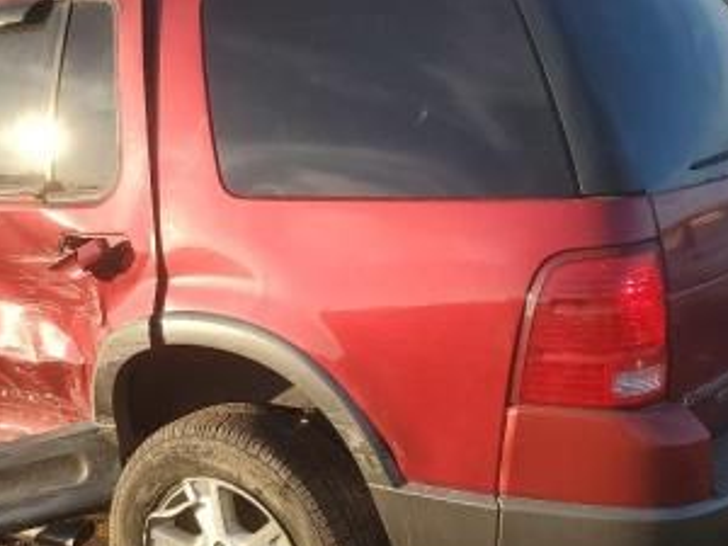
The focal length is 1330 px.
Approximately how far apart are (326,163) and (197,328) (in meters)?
0.52

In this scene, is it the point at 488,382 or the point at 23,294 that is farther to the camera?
the point at 23,294

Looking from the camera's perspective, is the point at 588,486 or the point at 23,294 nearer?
the point at 588,486

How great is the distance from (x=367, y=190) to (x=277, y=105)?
0.35 meters

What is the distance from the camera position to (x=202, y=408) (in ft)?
11.6

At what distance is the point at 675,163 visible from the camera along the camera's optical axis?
3036 mm

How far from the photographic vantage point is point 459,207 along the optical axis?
291 cm

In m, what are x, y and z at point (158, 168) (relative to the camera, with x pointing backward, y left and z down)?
(-3.34, 0.52, -0.26)

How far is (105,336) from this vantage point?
3.47 metres

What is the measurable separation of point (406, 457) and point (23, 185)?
4.53 feet

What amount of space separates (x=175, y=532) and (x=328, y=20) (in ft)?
4.41

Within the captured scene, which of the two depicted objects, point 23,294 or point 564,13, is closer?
point 564,13

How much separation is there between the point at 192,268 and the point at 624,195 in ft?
3.50

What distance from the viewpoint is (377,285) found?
298cm

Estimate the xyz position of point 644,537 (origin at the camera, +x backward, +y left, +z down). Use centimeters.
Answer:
(-282, -57, 55)

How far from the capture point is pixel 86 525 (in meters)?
4.03

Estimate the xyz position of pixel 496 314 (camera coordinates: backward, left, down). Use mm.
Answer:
(-2852, -275, 87)

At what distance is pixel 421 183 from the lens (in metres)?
2.97

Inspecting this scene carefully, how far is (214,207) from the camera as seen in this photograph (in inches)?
127

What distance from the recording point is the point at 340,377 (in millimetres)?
3048

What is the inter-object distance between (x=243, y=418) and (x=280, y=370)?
0.73 feet
